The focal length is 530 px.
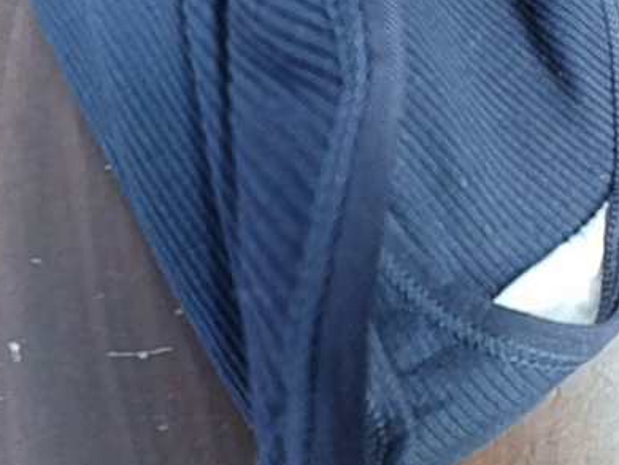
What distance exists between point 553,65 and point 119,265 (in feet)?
0.345

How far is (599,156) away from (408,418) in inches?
2.37

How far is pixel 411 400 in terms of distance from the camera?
9.1 centimetres

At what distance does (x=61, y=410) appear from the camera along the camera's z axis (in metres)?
0.128

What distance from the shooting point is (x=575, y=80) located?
0.295ft

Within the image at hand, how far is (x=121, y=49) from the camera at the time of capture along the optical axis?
0.114 meters

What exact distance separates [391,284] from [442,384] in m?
0.020

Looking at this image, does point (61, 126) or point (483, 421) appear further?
point (61, 126)

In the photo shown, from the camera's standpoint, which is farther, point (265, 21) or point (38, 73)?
point (38, 73)

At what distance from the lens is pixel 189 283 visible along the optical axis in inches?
4.31

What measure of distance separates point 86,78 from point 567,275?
116 millimetres

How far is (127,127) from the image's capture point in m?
0.112

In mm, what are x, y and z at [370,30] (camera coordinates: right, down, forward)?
(11, -36, 90)

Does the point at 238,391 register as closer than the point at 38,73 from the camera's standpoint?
Yes

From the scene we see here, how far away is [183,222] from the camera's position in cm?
10.8

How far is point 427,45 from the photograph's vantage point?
0.094 m

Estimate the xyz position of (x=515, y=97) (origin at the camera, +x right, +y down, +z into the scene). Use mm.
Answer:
(38, -25, 93)

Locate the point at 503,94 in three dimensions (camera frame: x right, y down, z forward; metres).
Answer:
(0.036, -0.026, 0.093)

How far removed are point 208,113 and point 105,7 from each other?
0.045 m

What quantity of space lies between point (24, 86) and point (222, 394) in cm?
10.1

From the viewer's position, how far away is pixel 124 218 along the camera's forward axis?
0.404ft
